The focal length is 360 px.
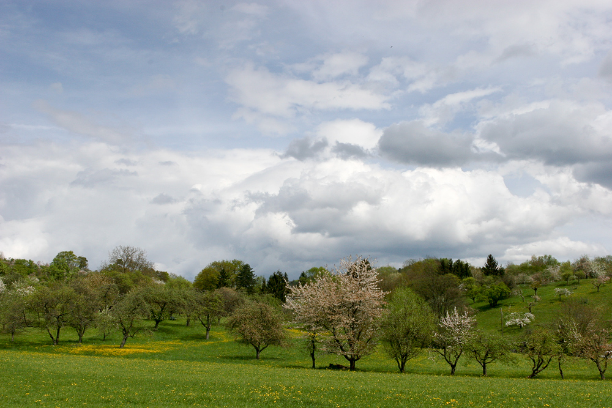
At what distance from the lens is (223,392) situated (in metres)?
21.8

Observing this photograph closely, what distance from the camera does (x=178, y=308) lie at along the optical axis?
6700 cm

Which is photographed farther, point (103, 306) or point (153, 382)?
point (103, 306)

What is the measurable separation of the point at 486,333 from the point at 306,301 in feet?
62.4

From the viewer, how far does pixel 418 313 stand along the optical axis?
1576 inches

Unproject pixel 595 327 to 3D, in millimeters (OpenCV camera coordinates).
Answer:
(35542, 15162, 43625)

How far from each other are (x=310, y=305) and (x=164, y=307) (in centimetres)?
3773

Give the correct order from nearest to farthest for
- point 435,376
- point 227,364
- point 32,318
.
point 435,376 < point 227,364 < point 32,318

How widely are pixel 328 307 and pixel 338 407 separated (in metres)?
20.6

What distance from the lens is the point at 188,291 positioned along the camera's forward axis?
2953 inches

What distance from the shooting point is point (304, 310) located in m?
40.5

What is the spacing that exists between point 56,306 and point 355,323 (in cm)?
4239

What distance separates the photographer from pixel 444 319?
148 ft

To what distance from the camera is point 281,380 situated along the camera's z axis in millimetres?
25891

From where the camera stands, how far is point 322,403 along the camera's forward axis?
64.8 ft

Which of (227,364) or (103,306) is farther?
(103,306)

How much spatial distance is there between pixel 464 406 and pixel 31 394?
81.7ft

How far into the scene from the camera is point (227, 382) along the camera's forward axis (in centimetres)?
2452

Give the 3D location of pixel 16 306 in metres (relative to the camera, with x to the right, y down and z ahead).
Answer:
(-39.44, 13.91, 48.41)

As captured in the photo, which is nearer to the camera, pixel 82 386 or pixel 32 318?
pixel 82 386

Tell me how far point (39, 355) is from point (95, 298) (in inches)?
706

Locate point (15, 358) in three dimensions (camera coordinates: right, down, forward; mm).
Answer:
(-26738, 14256, 32750)

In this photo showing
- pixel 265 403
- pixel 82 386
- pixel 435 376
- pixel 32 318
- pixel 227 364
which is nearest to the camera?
pixel 265 403
